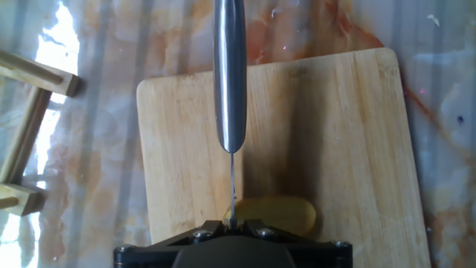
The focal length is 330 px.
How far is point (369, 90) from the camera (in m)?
0.295
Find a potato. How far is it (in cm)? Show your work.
Pixel: (286, 212)
Opposite edges: (239, 201), (314, 220)
Size in pixels = √((314 − 239)² + (220 − 201)²) = 77 px
True size ≈ 6.5 cm
Distance from the camera = focal length × true size ÷ size in pixels = 330 × 6.5 ÷ 77 = 27.9 cm
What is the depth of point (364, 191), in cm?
29.0
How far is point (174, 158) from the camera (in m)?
0.289
